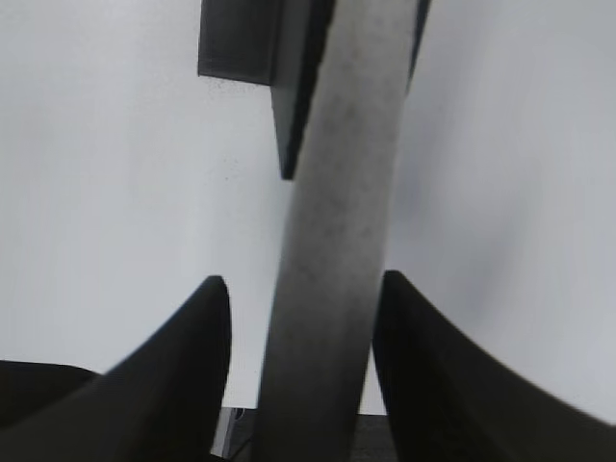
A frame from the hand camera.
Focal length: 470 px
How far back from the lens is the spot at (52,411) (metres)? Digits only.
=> 0.066
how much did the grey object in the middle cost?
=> can't tell from a photo
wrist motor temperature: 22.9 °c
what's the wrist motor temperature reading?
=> the wrist motor is reading 22.9 °c.
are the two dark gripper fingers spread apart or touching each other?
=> they're spread apart, with a gap between their tips.
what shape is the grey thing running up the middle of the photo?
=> long and narrow, like a strip
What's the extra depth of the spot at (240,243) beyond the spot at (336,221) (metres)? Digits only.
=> 0.151
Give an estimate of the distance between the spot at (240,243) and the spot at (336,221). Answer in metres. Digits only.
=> 0.157
